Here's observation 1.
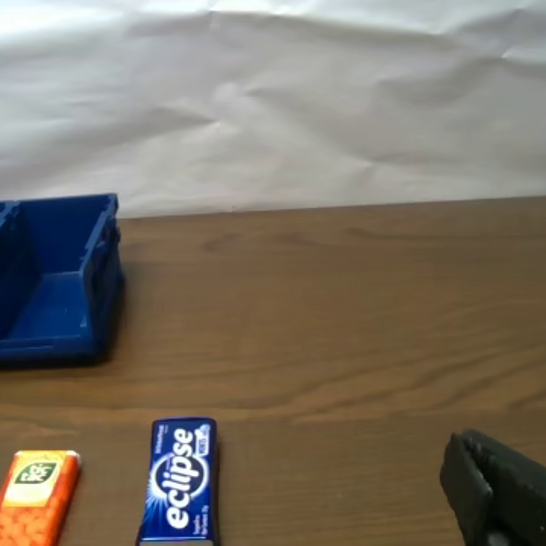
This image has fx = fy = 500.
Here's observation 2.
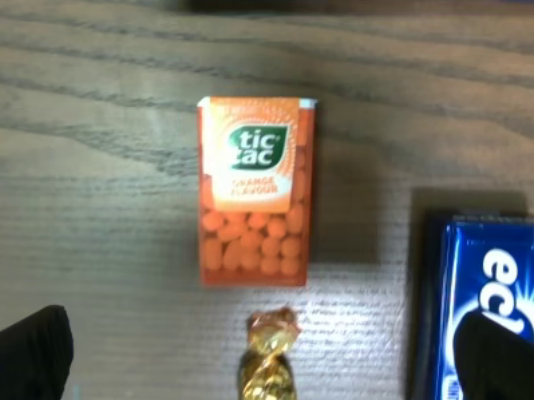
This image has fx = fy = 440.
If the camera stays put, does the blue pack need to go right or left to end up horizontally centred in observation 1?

right

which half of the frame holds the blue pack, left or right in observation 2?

right

